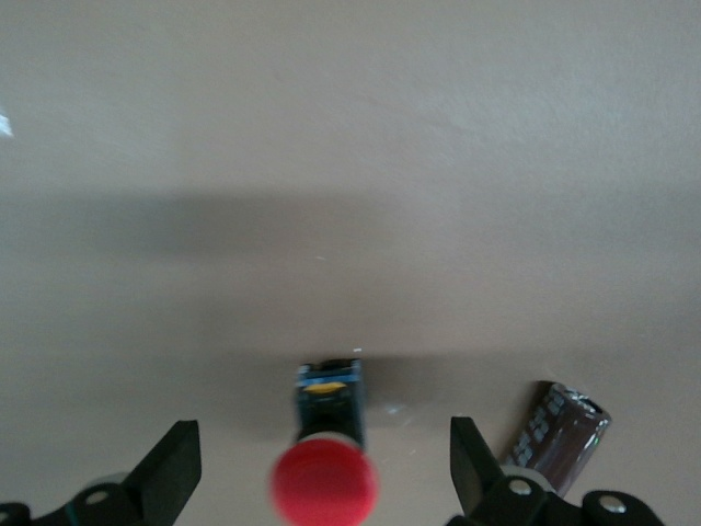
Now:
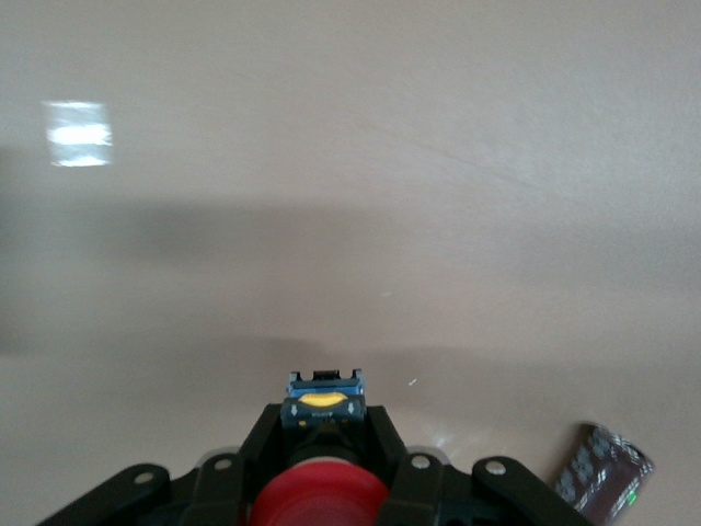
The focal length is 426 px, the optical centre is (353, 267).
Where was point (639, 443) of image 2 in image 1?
[596, 398]
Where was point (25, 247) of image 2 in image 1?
out of view
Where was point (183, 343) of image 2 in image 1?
[117, 324]
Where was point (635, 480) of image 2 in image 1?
[594, 435]
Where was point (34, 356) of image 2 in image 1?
out of view
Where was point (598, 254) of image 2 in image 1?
[543, 203]
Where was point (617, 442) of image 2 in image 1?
[573, 397]
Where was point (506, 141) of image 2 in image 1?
[437, 87]
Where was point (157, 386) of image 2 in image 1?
[94, 370]
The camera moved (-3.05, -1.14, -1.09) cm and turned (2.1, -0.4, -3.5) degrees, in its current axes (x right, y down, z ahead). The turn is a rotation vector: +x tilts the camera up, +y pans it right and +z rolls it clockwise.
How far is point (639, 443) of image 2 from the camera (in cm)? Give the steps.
Match in image 1: (596, 398)
Lens distortion: small
Corrected for the turn = (596, 398) rotated by (-2.1, 0.4, 3.5) degrees = (594, 431)
Shift in x = 594 − 639 = -45 px
Pixels from centre = 594 − 353 = 241 px
Depth = (focal length × move right − pixels from centre × move ahead) ÷ shift = (426 × (-3.05) − 241 × (-1.09)) ÷ (-45) = (-1299.3 − (-262.69)) ÷ (-45) = -1036.61 ÷ (-45) = 23.0 cm
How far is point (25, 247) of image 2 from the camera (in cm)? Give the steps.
Match in image 1: out of view, so can't triangulate
Depth ≈ 21.9 cm
